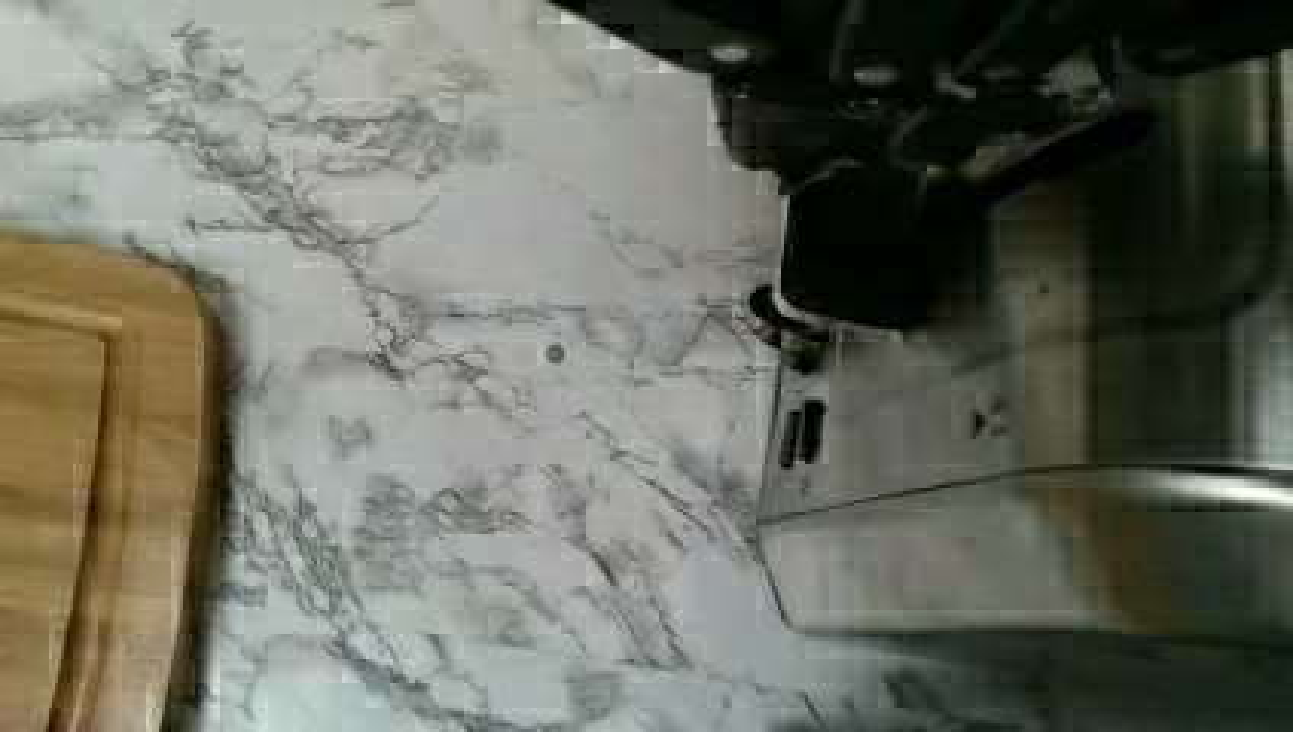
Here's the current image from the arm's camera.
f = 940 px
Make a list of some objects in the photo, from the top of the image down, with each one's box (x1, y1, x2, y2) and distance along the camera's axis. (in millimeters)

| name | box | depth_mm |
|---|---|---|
| silver metal toaster | [759, 58, 1293, 647] | 140 |
| wooden cutting board | [0, 232, 220, 732] | 250 |

